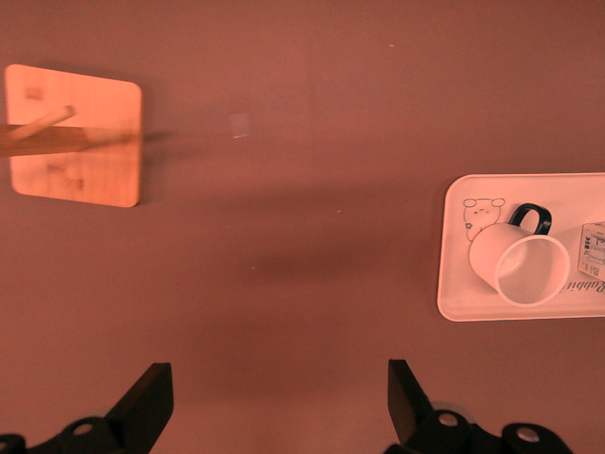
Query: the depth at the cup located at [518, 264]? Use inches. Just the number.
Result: 21.1
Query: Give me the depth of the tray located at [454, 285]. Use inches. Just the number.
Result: 21.3
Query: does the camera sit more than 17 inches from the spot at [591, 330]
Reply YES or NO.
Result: YES
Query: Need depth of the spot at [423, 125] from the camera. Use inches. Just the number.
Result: 19.1
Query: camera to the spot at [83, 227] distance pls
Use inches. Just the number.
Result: 20.0
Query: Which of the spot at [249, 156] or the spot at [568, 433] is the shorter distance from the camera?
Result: spot at [249, 156]
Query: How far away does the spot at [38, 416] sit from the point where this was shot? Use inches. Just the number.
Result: 22.9
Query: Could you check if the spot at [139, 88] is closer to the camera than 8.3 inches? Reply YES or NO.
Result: NO
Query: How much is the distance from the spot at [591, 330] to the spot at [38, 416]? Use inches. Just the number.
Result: 35.0
